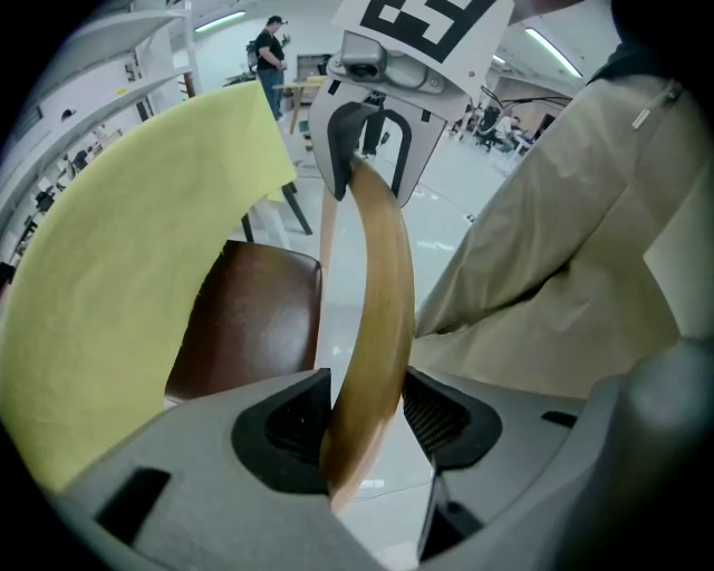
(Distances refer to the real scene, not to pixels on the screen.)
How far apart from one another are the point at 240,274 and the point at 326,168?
327 millimetres

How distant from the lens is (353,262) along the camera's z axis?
952 millimetres

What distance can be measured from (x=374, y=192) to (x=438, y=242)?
115.8 cm

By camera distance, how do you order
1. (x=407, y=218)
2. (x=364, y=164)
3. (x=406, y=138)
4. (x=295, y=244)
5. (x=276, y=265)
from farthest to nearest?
(x=407, y=218)
(x=295, y=244)
(x=276, y=265)
(x=364, y=164)
(x=406, y=138)

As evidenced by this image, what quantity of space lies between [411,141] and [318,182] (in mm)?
1386

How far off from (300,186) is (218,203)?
46.01 inches

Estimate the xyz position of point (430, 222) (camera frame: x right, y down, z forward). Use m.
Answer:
(0.521, -0.488, 1.213)

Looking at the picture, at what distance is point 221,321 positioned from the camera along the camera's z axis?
0.955 ft

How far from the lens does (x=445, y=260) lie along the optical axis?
3.526ft

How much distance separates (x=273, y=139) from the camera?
0.323m

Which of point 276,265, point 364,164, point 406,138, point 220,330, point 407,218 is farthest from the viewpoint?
point 407,218

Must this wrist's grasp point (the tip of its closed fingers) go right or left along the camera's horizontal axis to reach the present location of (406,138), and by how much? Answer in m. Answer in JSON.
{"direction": "right", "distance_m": 0.028}

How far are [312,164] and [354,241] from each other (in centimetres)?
101.4

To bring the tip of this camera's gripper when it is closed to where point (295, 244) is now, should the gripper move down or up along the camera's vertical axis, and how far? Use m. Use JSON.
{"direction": "up", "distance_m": 0.288}

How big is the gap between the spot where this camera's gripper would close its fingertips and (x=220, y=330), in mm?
352

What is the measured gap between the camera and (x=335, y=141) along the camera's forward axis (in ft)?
0.397

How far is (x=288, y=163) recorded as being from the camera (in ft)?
1.379

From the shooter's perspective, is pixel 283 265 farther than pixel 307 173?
No

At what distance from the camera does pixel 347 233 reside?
3.384 feet

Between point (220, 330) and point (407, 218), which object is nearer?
point (220, 330)

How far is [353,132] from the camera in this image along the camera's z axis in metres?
0.137

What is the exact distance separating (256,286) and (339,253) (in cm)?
66.0

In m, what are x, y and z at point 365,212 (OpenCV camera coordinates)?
(0.002, -0.054, 0.119)

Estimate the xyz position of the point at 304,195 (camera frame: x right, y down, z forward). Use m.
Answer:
(-0.434, -0.667, 1.132)

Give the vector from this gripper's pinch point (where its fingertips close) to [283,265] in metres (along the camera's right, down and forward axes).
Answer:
(-0.192, -0.099, 0.264)

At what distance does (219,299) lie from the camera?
0.306 metres
